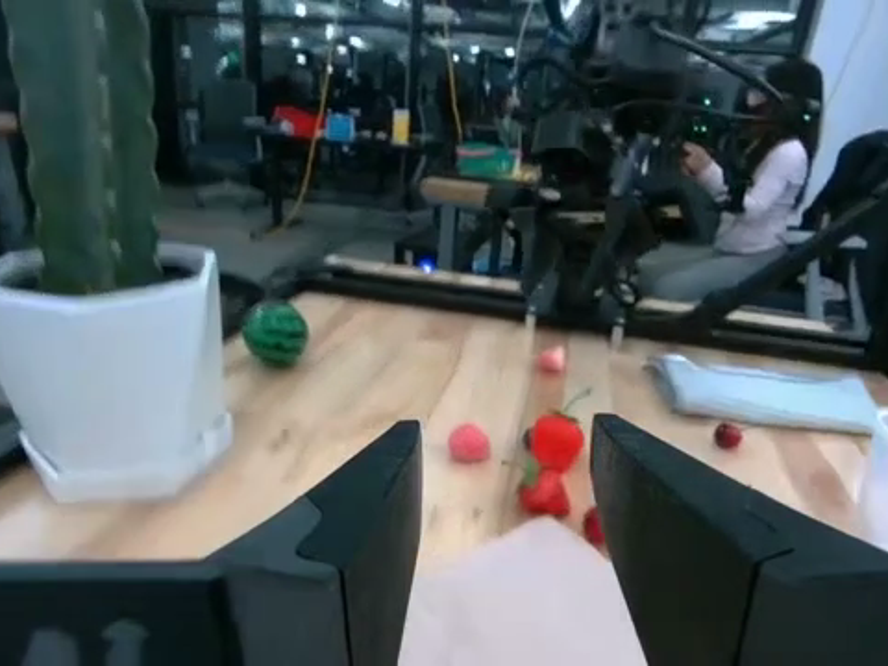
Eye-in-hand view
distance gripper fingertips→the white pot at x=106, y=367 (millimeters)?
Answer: 311 mm.
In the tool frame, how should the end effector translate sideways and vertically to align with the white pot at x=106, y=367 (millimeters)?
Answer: Left by 207 mm / down by 77 mm.
